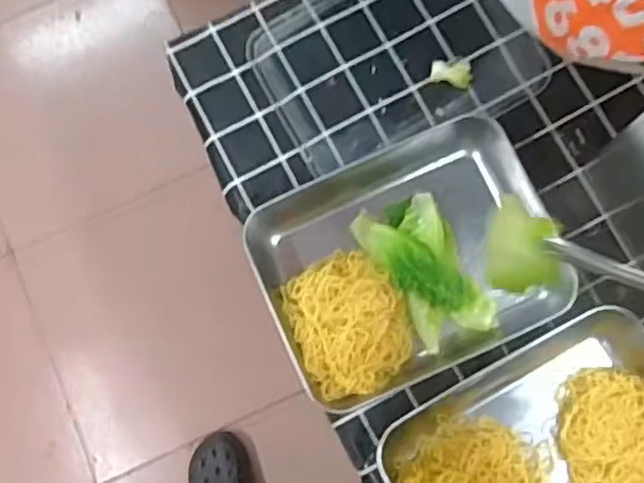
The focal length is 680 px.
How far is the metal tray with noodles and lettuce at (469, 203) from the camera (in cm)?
62.7
